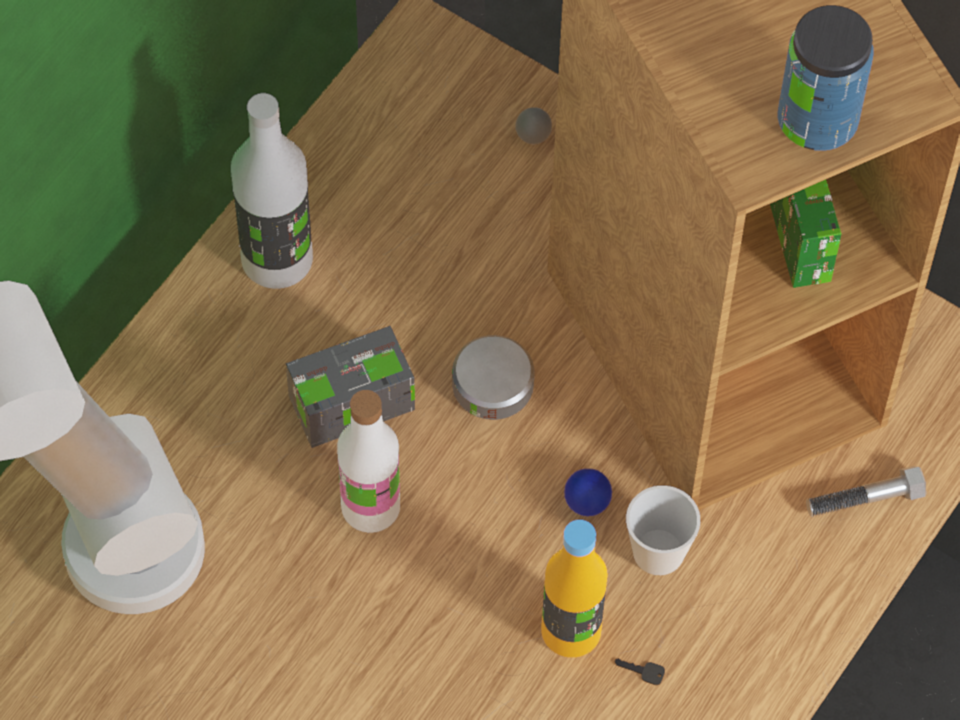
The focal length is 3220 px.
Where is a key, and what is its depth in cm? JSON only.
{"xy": [645, 671], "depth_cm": 319.8}
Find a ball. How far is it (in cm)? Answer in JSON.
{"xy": [588, 492], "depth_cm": 324.1}
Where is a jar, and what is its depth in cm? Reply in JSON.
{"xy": [825, 78], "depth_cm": 266.5}
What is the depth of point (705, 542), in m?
3.268
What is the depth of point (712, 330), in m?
2.943
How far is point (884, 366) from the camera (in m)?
3.239
